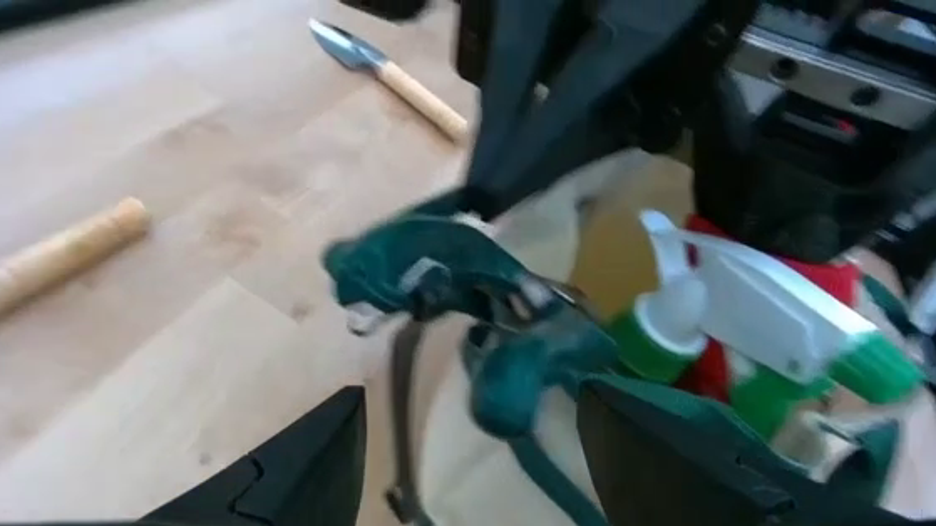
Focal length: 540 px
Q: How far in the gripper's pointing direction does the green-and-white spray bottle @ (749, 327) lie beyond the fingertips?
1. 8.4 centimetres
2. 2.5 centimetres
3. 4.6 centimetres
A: 3. 4.6 centimetres
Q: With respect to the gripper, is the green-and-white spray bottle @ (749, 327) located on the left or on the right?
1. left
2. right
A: 2. right
